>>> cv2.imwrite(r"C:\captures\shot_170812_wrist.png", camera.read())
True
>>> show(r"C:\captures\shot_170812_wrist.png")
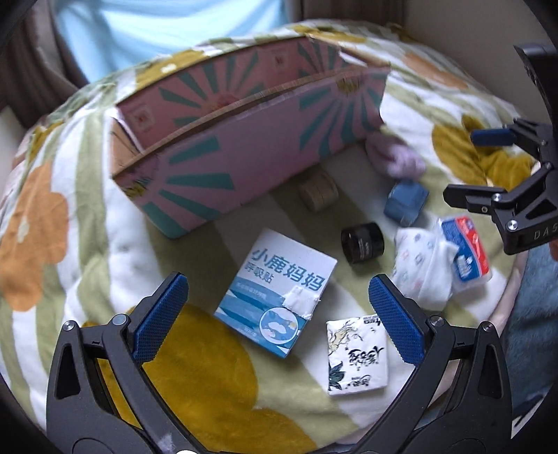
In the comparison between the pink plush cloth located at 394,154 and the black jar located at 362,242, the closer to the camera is the black jar.
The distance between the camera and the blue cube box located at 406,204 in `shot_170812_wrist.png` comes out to 18.8 cm.
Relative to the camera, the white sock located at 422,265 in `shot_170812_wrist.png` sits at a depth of 14.2 cm.
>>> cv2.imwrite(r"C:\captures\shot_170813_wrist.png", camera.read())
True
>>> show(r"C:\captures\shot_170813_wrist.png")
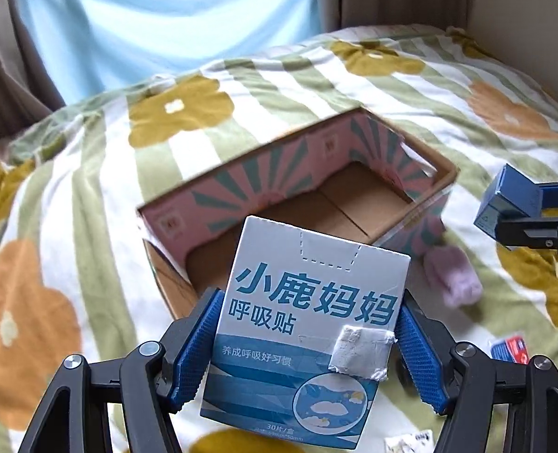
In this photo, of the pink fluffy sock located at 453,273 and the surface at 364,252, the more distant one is the pink fluffy sock located at 453,273.
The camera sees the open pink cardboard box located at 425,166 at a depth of 30.5 cm.
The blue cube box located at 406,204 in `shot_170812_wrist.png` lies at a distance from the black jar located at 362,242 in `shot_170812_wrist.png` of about 6.6 cm.
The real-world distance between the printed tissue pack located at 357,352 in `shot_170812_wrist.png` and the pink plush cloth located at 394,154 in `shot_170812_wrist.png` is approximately 19.6 cm.
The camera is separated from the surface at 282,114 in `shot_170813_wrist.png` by 53.4 cm.
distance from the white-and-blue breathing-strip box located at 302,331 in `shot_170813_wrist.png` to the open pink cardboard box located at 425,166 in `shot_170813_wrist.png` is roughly 28.6 cm
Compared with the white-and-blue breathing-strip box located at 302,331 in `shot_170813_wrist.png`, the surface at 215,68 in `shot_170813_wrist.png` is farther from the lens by 57.9 cm.
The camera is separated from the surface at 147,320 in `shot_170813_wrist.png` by 30.7 cm.
